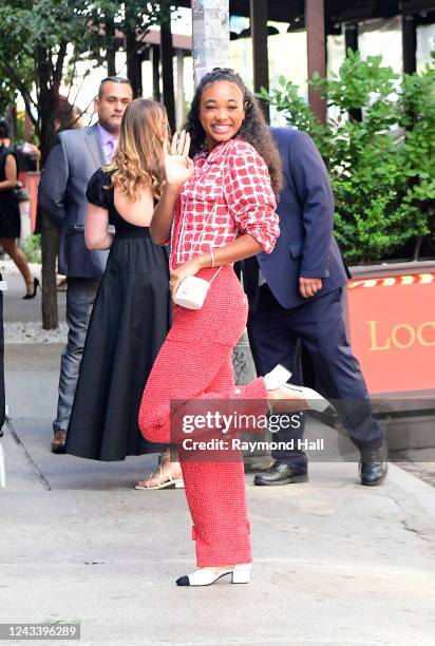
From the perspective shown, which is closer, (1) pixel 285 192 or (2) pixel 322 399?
(2) pixel 322 399

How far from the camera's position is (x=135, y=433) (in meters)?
7.01

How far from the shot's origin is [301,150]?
22.6ft

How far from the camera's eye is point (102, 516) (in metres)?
6.52

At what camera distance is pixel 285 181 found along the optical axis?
690 centimetres

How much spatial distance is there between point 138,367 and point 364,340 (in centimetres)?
163

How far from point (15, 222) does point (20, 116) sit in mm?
14667

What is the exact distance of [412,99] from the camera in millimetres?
9867

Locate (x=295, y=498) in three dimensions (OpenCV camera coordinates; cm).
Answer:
(36, 81, 695)

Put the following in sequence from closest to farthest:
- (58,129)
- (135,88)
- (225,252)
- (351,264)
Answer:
(225,252) → (351,264) → (58,129) → (135,88)

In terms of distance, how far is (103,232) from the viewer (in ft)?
23.1

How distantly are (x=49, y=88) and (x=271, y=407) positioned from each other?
8.30 m

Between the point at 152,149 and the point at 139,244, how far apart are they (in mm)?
522

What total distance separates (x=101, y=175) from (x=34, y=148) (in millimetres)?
18695

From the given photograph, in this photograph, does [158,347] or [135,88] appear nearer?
[158,347]

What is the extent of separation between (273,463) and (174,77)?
10148mm

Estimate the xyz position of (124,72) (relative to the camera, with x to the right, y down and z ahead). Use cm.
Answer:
(-112, -300, 1805)

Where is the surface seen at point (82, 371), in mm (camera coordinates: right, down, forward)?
(-632, 226, 7082)

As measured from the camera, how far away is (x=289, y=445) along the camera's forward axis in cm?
715

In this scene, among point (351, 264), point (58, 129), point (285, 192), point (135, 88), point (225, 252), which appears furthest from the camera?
point (135, 88)

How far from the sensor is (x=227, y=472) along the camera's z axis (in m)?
5.18

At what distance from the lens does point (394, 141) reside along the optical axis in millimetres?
10016

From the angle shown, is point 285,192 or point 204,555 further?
point 285,192
